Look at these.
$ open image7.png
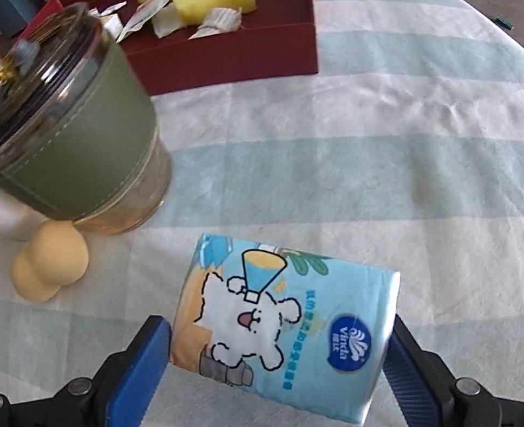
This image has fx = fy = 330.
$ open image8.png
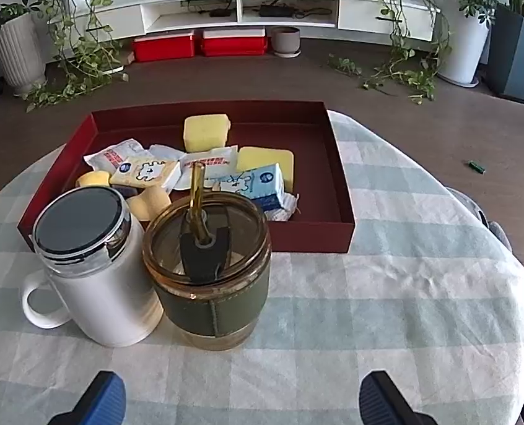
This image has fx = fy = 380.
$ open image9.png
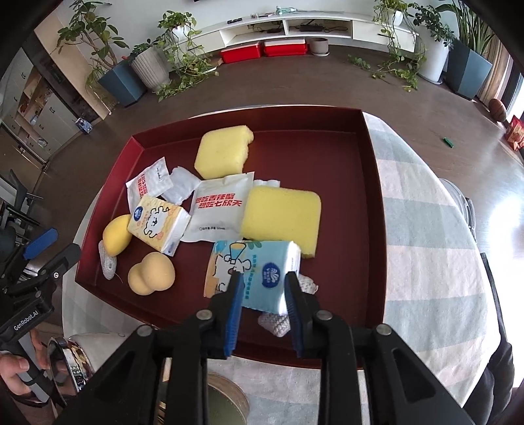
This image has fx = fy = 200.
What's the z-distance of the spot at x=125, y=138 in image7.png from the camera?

13.3 centimetres.

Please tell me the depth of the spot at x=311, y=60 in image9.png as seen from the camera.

111.5 centimetres.

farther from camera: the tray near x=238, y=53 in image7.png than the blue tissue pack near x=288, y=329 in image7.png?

Yep.

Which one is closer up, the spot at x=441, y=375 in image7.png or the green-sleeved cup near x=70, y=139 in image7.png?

The spot at x=441, y=375 in image7.png.

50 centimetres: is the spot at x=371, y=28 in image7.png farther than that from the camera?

Nope.

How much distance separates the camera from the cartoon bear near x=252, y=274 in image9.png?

14.1 centimetres.

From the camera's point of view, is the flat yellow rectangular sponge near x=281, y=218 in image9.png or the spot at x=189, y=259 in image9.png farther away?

The spot at x=189, y=259 in image9.png.

